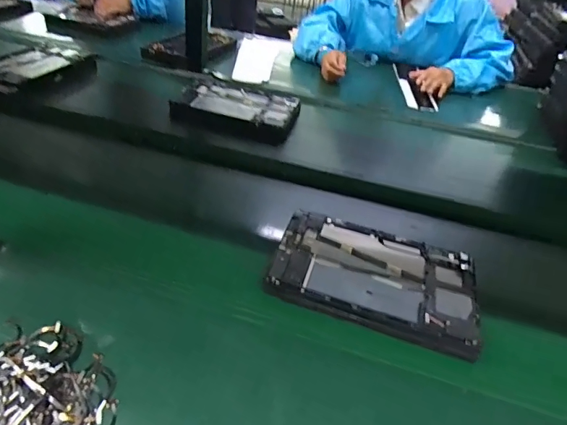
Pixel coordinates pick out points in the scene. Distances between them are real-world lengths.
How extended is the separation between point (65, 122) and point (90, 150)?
0.359 feet

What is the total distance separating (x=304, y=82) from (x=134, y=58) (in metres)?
0.49

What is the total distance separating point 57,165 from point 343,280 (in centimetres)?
48.8

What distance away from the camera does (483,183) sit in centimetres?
132.0

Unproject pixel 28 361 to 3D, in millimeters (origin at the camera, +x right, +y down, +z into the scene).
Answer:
(-239, 140, 371)

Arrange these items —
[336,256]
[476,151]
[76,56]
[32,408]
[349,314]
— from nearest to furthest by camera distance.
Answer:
[32,408] < [349,314] < [336,256] < [76,56] < [476,151]

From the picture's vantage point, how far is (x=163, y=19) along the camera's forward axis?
1.17m

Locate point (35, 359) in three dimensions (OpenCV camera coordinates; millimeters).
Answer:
(-234, 139, 375)

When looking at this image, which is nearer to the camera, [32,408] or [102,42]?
[32,408]

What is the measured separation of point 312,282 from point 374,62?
828 millimetres

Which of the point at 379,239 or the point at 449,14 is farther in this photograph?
the point at 449,14

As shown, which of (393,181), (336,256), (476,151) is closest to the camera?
(336,256)

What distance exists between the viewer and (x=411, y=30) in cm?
107.5

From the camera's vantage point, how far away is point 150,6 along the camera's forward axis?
112.6 cm

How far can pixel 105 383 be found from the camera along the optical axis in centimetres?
37.6

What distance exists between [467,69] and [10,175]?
990 mm

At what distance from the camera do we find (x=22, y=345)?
0.38 m

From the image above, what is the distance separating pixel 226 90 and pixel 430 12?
1.879 ft

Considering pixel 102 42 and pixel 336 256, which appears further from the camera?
pixel 102 42

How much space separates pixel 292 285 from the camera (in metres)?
0.48

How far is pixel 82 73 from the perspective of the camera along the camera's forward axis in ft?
2.98

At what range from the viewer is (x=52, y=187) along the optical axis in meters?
0.66

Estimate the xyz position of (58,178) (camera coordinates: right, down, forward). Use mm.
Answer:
(-373, -57, 658)
